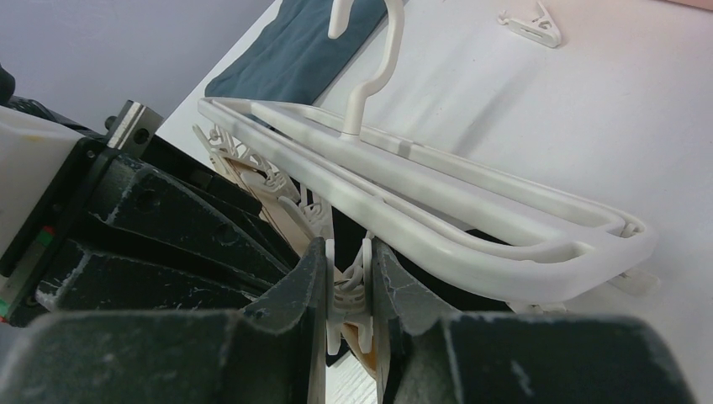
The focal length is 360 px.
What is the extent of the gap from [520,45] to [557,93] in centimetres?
7.0

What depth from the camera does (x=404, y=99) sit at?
1.226 ft

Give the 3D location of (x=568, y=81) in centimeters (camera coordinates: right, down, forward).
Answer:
(17.4, -9.9, 29.3)

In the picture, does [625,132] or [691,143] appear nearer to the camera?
[691,143]

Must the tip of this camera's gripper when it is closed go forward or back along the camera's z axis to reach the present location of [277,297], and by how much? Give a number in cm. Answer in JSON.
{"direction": "back", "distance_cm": 6.4}

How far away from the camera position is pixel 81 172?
123mm

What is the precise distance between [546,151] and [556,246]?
163 millimetres

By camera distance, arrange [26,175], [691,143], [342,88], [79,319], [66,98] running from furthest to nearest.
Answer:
[66,98]
[342,88]
[691,143]
[26,175]
[79,319]

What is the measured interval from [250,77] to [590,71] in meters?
0.39

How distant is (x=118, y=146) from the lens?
0.427 feet

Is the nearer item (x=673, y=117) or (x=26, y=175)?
(x=26, y=175)

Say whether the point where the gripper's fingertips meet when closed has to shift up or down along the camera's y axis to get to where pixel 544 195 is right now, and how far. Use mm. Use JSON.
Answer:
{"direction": "up", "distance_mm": 21}

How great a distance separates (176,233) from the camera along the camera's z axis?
0.13m

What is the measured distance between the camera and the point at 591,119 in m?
0.27

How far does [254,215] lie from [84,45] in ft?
1.93

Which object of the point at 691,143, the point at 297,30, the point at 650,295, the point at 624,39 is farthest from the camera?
the point at 297,30

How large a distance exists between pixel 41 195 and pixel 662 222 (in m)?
0.31

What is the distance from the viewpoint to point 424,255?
0.12 meters

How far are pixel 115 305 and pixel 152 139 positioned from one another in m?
0.07

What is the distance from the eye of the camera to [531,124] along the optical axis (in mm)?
293

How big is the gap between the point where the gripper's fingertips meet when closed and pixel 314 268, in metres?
0.04

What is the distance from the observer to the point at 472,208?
0.17 m

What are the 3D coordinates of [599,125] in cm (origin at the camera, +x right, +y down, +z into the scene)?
(18.1, -5.7, 26.6)

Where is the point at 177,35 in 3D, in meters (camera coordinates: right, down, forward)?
(-0.311, -0.295, 0.634)

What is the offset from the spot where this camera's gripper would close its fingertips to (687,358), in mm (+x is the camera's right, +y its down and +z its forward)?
(178, 66, 43)

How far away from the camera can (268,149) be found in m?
0.19
